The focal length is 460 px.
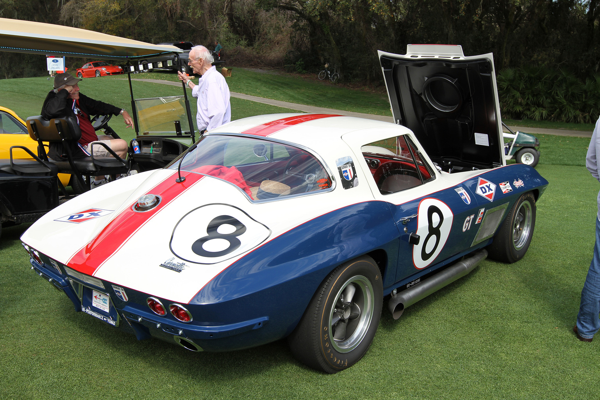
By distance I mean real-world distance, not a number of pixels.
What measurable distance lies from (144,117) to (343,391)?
17.7 ft

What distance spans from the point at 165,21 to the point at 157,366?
35281 millimetres

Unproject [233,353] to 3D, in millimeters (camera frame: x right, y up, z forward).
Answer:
(-450, -1045, 3119)

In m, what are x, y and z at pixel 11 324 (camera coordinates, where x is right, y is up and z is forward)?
(-2.15, -0.92, 3.42)

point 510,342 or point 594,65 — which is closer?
point 510,342

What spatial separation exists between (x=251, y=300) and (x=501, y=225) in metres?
3.05

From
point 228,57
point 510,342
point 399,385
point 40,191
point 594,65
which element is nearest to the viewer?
point 399,385

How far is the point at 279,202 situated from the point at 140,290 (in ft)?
3.15

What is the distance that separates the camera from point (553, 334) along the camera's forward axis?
3.44m

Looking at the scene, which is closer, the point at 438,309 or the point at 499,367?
the point at 499,367

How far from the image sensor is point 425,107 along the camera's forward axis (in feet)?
16.5

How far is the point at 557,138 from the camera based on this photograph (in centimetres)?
1481

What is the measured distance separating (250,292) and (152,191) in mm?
1247

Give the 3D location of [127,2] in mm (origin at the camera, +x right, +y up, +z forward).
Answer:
(-12250, 13998, 32594)

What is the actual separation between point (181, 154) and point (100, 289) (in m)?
1.27

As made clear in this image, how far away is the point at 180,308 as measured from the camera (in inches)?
90.5

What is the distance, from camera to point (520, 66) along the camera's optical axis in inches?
806

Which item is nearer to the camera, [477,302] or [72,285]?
[72,285]

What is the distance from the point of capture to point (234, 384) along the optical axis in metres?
2.79

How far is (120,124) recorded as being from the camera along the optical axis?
1484 centimetres

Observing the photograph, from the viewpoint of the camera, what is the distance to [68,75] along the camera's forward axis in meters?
5.98

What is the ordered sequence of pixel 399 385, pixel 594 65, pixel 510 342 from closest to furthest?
pixel 399 385 → pixel 510 342 → pixel 594 65

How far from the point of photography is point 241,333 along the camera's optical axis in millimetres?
2393
